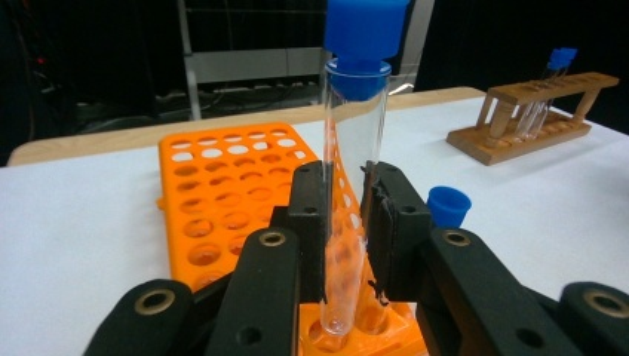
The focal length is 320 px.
(1) How far is the orange tube rack at <223, 193> to the blue-capped test tube at <355, 140>? Tell me briefly.
Solution: About 17.5 cm apart.
(2) farther from camera: the blue-capped test tube at <355, 140> than the orange tube rack at <223, 193>? Write 1 for yes and 0 for no.
Solution: 0
(3) what is distance of the spot at <186, 143> to the camera
Tell me briefly.
Solution: Roughly 29.1 cm from the viewpoint.
(4) farther from camera: the spot at <315, 193> or the spot at <548, 227>? Tell me briefly.
Solution: The farther one is the spot at <548, 227>.
(5) Tell me if the spot at <396, 321> is beyond 39 cm from the camera. Write 1 for yes and 0 for no.
Solution: 0
